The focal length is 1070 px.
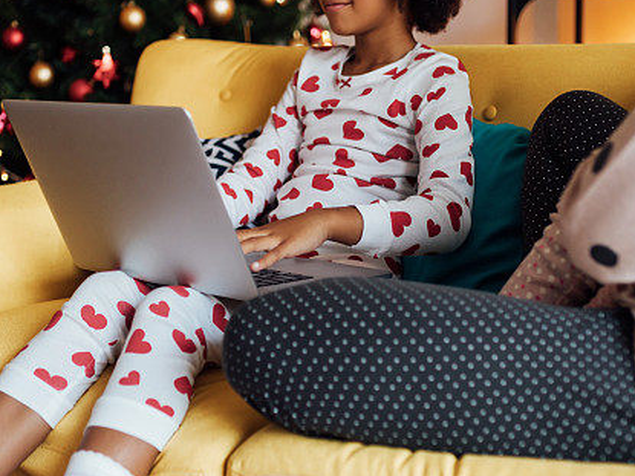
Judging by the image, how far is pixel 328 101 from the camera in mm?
1774

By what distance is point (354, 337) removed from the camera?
101cm

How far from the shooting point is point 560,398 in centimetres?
97

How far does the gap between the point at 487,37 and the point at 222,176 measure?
1905 millimetres

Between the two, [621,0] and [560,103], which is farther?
[621,0]

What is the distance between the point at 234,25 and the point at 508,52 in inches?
45.1

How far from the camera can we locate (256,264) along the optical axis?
4.41 ft

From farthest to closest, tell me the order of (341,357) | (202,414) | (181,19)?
1. (181,19)
2. (202,414)
3. (341,357)

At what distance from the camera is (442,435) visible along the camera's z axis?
1008mm

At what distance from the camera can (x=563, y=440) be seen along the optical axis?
986mm

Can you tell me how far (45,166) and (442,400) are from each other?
677 millimetres

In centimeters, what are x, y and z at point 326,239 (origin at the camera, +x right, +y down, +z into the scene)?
(1, 0, 147)

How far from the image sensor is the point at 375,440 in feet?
3.45

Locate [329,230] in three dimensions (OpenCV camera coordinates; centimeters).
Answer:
(2, -1, 146)

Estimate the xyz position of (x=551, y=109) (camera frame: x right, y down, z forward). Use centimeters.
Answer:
(30, -17, 138)

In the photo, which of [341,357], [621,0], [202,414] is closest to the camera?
[341,357]

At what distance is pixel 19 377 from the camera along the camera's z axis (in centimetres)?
127

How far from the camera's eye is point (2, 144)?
2.77m

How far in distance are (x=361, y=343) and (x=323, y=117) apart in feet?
2.74

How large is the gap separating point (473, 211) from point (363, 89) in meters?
0.29

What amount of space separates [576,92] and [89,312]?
0.67 meters

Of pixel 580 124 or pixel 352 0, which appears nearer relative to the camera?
pixel 580 124

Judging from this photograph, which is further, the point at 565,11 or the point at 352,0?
the point at 565,11
